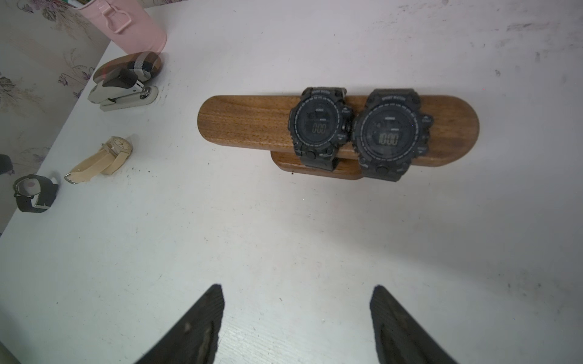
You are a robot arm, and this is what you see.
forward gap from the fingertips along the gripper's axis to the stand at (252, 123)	14 cm.
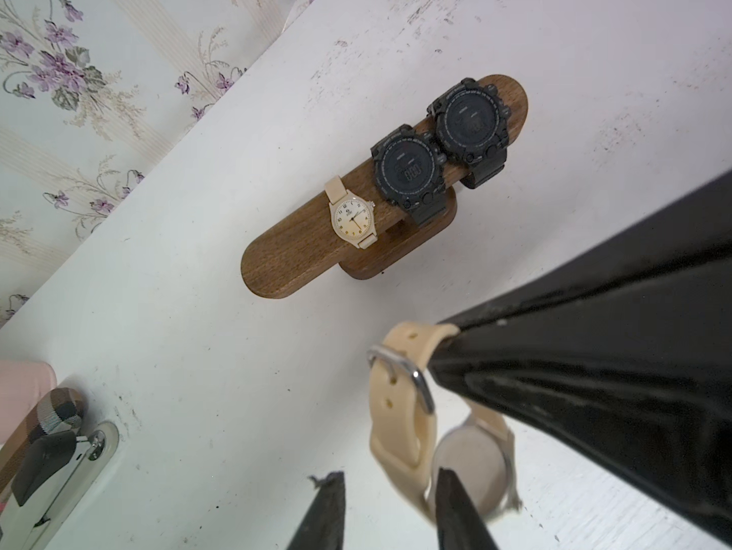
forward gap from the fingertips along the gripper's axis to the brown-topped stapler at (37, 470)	15 cm.
